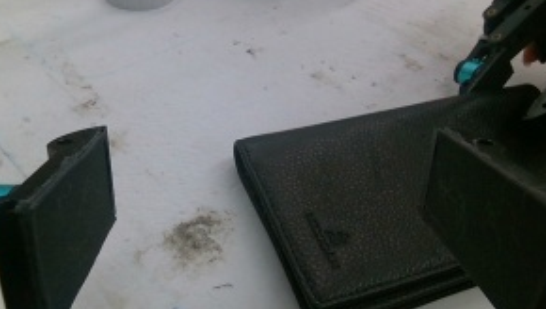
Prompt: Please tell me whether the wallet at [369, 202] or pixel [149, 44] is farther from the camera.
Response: pixel [149, 44]

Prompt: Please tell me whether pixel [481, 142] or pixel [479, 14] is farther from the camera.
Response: pixel [479, 14]

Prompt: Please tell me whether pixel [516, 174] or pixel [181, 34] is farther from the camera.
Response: pixel [181, 34]

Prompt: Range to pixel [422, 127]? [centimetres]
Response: 22.4

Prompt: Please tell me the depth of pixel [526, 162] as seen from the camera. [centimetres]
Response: 21.9

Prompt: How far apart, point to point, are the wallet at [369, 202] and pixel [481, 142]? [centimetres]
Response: 8.8

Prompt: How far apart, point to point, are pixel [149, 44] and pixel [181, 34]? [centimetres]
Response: 2.7

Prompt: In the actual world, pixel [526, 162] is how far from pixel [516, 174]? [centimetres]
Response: 15.8

